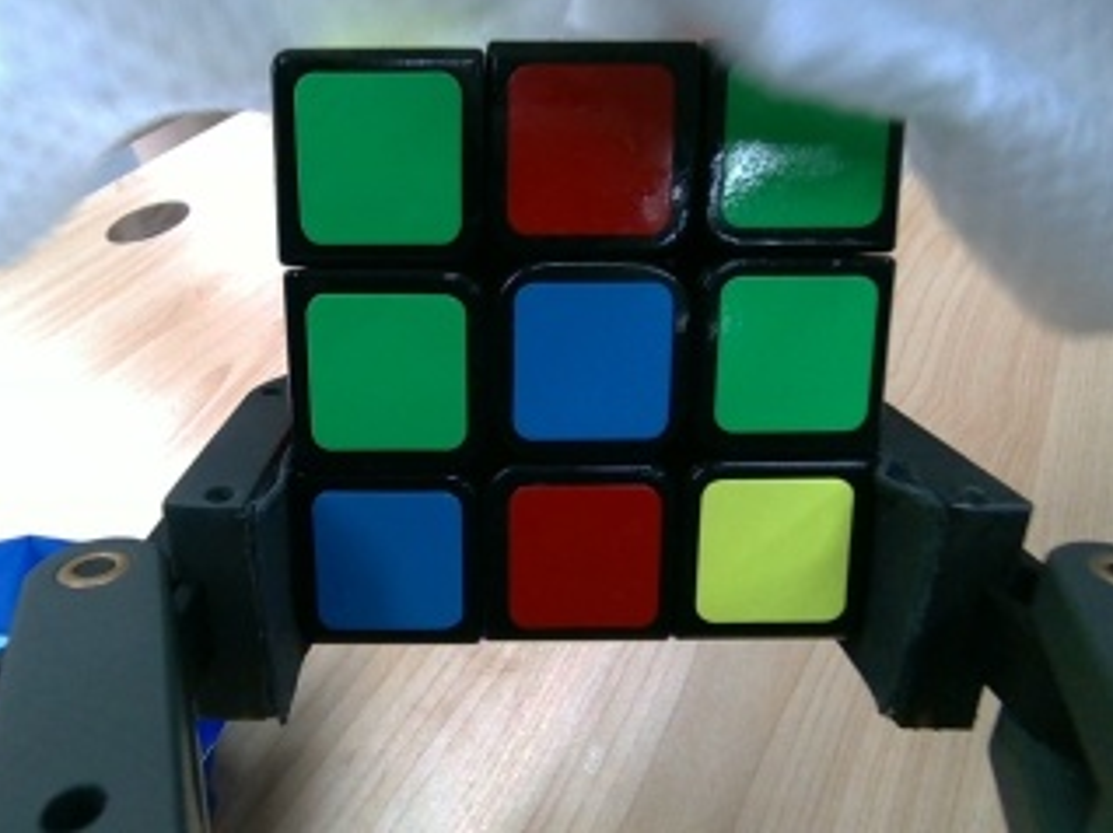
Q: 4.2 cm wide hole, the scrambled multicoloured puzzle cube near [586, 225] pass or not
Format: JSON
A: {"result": false}
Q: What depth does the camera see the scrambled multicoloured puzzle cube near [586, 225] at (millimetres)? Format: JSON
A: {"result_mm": 72}
